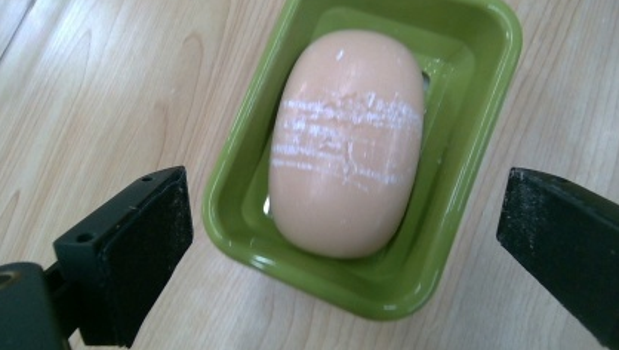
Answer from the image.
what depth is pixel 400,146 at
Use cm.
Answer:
Pixel 400,146 sits 11.9 centimetres from the camera.
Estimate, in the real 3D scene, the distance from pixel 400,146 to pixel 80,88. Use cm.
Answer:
In the real scene, pixel 400,146 and pixel 80,88 are separated by 18.2 centimetres, point to point.
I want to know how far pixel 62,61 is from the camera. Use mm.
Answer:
From the viewpoint of this photo, pixel 62,61 is 188 millimetres away.
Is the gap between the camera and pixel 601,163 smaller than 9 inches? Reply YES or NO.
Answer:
YES
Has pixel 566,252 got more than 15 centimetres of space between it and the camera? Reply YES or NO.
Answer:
NO
